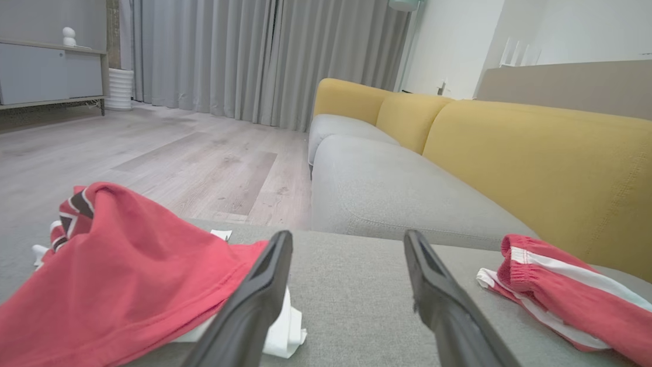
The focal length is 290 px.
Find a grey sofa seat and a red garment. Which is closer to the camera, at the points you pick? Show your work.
Grey sofa seat: at (385, 193), depth: about 71.3 cm
Red garment: at (604, 318), depth: about 26.2 cm
Depths: 26.2 < 71.3
Closer: red garment
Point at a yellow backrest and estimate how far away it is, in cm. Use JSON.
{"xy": [601, 178], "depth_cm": 65.7}
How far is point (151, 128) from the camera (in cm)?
223.1
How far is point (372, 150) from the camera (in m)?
1.175
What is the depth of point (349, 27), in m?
3.203
